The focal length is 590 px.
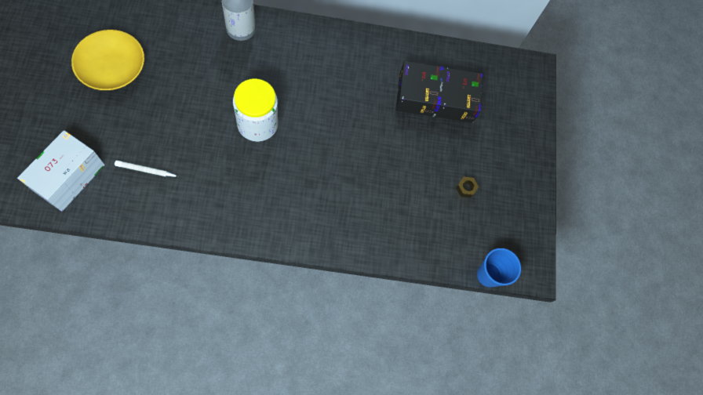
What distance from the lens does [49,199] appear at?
3.566ft

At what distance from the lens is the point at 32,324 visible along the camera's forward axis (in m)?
1.87

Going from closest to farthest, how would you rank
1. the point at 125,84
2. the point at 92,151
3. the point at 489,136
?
the point at 92,151 < the point at 125,84 < the point at 489,136

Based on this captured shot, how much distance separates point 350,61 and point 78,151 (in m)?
0.60

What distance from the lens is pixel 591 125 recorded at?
7.621 feet

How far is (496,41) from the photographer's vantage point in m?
1.72

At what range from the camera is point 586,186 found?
2233mm

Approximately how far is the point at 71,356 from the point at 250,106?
1.20m

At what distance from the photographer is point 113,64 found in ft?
4.15

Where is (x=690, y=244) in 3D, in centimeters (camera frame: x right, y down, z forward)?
(127.4, 17.5, 219.8)

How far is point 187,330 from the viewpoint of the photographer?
1.91 metres

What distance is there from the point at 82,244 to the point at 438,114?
1.33 m

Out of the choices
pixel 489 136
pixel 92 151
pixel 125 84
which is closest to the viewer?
pixel 92 151

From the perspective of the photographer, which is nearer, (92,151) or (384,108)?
(92,151)

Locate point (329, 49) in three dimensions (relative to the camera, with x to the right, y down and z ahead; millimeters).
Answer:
(-49, -337, 1336)

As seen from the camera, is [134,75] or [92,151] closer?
[92,151]

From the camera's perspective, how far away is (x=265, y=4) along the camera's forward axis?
1.68 metres

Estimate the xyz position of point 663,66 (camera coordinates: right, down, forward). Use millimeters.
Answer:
(1306, -550, 2452)

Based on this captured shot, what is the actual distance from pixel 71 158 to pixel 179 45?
1.174ft

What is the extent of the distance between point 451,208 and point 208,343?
1.05 meters

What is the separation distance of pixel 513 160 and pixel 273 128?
529 mm

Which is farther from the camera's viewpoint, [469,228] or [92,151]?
[469,228]

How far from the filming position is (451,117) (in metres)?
1.30
